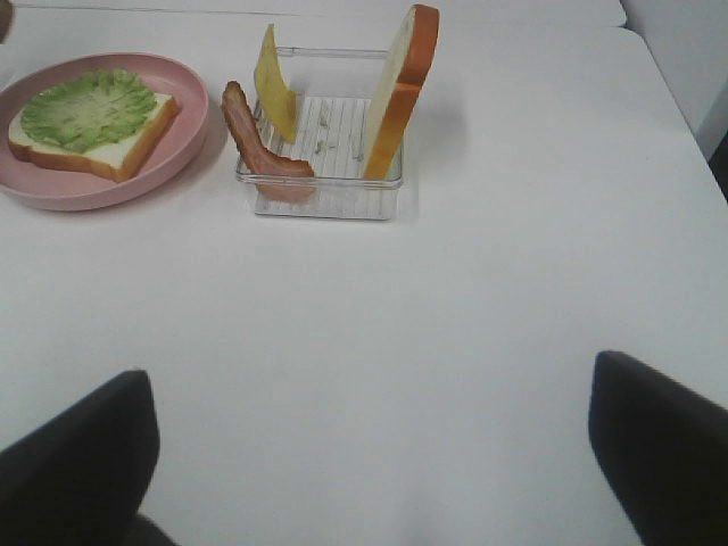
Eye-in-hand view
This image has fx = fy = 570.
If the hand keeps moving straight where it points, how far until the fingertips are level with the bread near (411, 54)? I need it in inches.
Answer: 13.3 inches
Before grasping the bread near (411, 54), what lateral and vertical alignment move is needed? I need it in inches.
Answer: 1.6 inches to the right, then 2.3 inches up
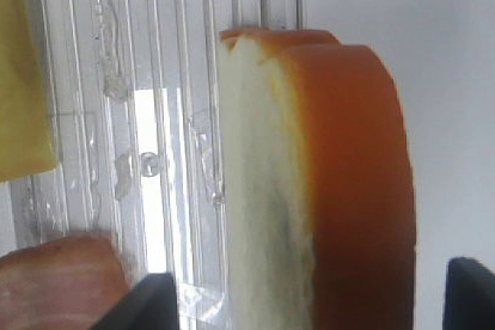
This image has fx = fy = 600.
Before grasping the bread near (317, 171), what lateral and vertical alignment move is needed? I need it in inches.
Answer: 0.1 inches to the right, then 1.2 inches up
